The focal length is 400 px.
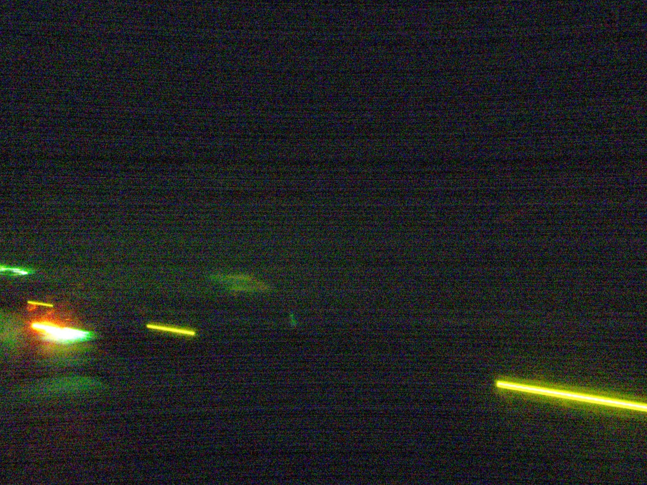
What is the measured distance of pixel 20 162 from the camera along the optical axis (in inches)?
200

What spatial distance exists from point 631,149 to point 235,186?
2.34 metres

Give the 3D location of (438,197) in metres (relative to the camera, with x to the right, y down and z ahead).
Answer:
(0.60, -0.23, 2.08)

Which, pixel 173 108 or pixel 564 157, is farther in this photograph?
pixel 173 108

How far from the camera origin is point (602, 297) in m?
1.67

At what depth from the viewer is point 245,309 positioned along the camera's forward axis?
2.84m

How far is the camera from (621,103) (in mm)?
1664

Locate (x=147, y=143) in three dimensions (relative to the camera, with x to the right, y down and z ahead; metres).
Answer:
(-1.49, -0.81, 3.55)

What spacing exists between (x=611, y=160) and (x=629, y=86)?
0.29m

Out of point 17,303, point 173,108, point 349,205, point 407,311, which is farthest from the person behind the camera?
point 17,303

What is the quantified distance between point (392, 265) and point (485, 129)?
82 centimetres

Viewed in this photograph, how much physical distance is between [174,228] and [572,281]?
9.26 feet

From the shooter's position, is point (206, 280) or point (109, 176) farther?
point (109, 176)

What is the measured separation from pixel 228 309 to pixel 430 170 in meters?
1.69

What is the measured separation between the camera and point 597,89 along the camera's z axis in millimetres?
1692

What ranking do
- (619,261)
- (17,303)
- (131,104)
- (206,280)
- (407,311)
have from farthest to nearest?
(17,303), (131,104), (206,280), (407,311), (619,261)

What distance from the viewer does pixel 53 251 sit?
4546mm

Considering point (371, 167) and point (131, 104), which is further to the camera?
point (131, 104)

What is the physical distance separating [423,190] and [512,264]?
58 cm

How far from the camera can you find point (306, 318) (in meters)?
2.52

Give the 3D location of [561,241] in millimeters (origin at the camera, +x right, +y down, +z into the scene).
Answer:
(1084, -2, 1778)

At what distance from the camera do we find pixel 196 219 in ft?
10.4

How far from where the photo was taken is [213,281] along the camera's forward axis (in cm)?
308
